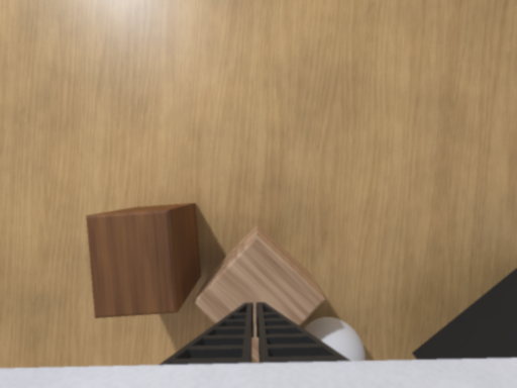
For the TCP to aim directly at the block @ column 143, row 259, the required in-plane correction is five centimetres to the left and two centimetres up.
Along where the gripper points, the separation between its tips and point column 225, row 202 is seven centimetres.
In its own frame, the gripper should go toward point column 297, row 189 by three centimetres to the right and five centimetres up.
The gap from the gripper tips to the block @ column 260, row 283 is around two centimetres.
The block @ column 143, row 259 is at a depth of fourteen centimetres.
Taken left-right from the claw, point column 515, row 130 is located seventeen centimetres to the right.
